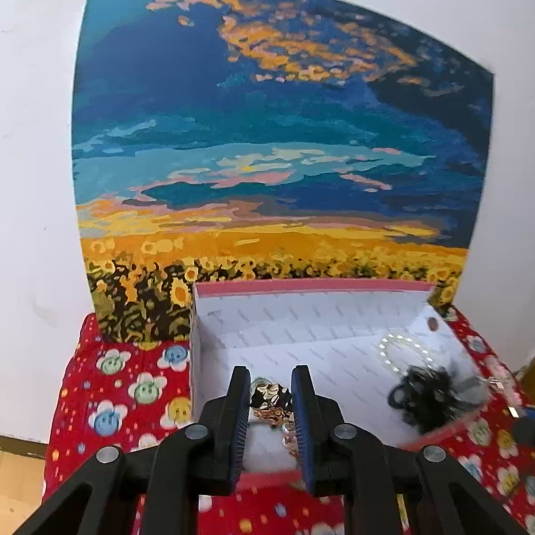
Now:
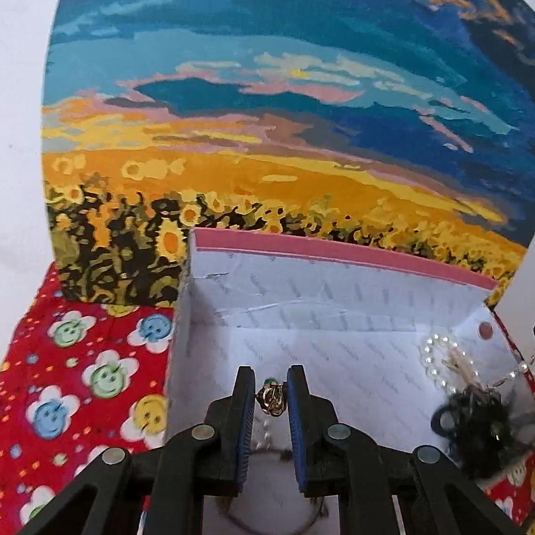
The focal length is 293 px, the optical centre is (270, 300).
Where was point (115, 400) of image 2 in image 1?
[153, 404]
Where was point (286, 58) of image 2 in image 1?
[238, 159]
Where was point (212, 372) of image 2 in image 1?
[219, 380]
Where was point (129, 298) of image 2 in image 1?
[153, 336]
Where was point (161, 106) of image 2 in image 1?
[162, 204]
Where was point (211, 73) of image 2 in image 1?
[191, 177]
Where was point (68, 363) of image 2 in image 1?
[116, 384]
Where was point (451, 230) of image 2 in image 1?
[385, 252]
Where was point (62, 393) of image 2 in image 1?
[114, 404]
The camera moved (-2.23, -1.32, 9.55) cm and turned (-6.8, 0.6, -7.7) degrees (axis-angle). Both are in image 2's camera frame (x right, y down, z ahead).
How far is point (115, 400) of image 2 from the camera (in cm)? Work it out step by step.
Match in image 1: (153, 404)
Lens distortion: too large to triangulate
Depth by eye ≈ 17.0 cm
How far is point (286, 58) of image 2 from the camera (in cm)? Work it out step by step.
Match in image 1: (238, 159)
Lens distortion: too large to triangulate
Depth by eye ≈ 13.4 cm
